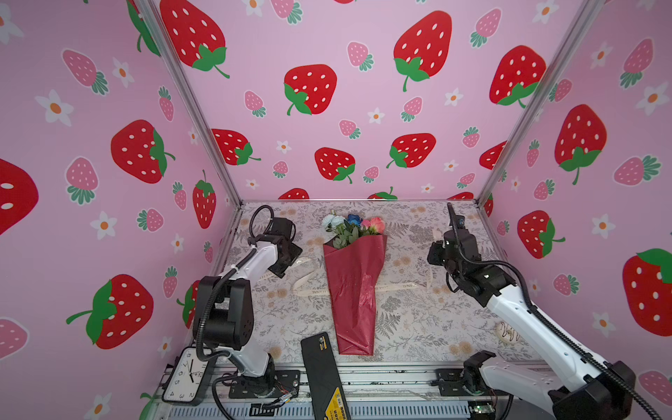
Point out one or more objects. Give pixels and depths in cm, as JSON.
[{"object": "white fake flower stem", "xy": [332, 221], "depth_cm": 108.9}, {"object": "dark red wrapping paper", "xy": [355, 269], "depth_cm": 92.8}, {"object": "large pink fake rose stem", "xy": [377, 225], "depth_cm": 109.4}, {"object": "blue fake rose stem", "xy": [355, 219], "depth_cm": 108.0}]
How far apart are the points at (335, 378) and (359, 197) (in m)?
0.79
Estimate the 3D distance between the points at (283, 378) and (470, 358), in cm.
53.2
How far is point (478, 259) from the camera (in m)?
0.58
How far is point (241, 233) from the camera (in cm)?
112.5
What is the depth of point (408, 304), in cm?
91.6
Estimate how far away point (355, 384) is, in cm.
76.6
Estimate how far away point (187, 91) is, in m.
0.85
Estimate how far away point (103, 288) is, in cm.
57.7
